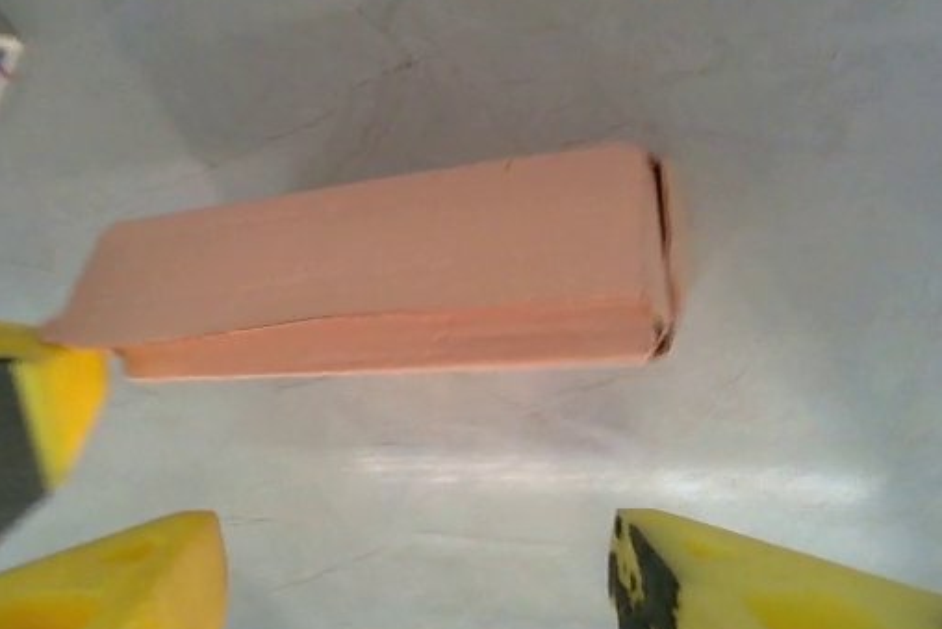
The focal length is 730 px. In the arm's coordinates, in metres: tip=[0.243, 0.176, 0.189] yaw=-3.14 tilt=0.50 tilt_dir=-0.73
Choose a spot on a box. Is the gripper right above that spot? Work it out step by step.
Box: at (533, 260)
Spot straight below the gripper: (540, 387)
Gap right in the picture ≈ 0.001 m
Gap up in the picture ≈ 0.030 m
Picture right, in the arm's axes = (cos(yaw), sin(yaw)) = (cos(-3.14), sin(-3.14)) = (-1.000, -0.002)
Picture up, in the arm's axes = (-sin(yaw), cos(yaw)) = (0.002, -1.000)
Move = gap right × picture right + gap up × picture up = 0.001 × (-1.000, -0.002) + 0.030 × (0.002, -1.000) = (-0.001, -0.030) m
Goal = tip + move = (0.243, 0.176) + (-0.001, -0.030) = (0.242, 0.146) m
Length of the move = √((-0.001)² + (-0.030)²) = 0.030 m
Lined up (within 0.02 m)? 0.030 ≥ 0.02, so no
